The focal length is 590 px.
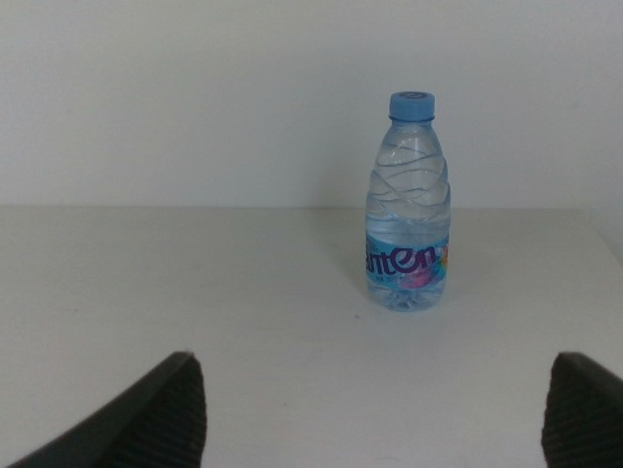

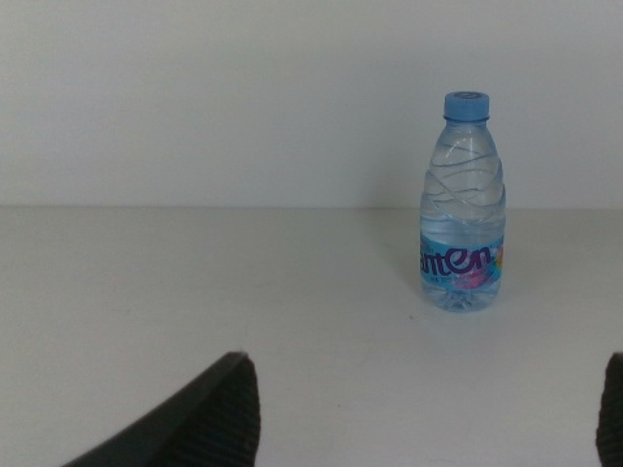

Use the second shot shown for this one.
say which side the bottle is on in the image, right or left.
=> right
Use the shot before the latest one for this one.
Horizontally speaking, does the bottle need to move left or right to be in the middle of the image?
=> left
